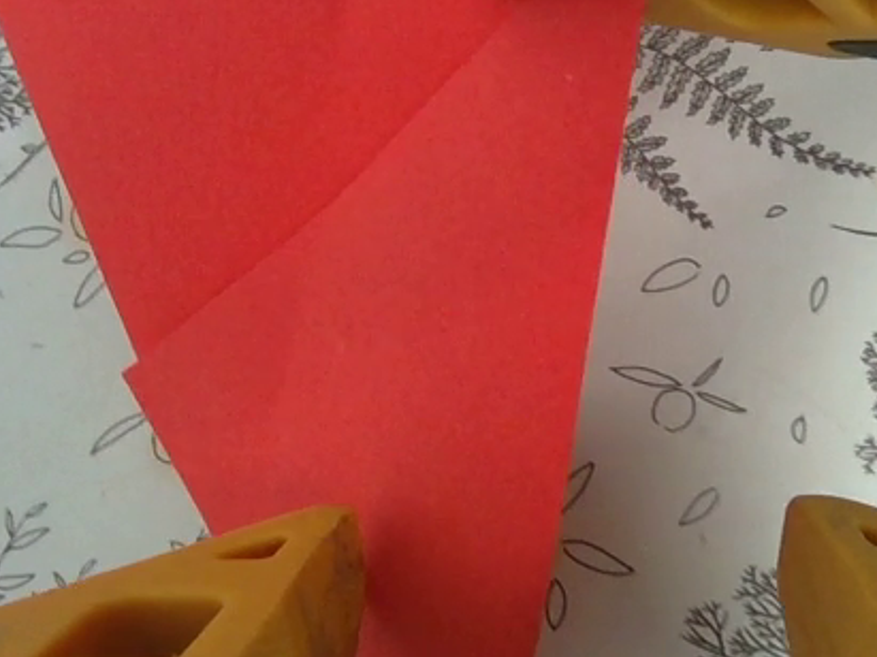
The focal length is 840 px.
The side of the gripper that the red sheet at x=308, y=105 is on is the left.
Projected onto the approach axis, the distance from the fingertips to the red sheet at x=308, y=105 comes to 0.035 metres.
